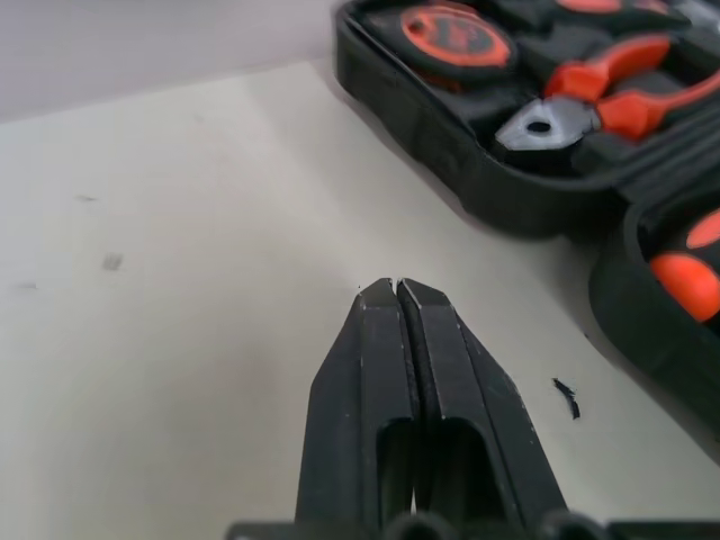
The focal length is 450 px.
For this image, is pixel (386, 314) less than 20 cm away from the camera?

Yes

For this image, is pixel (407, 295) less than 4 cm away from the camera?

No

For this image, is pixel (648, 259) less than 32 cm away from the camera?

Yes

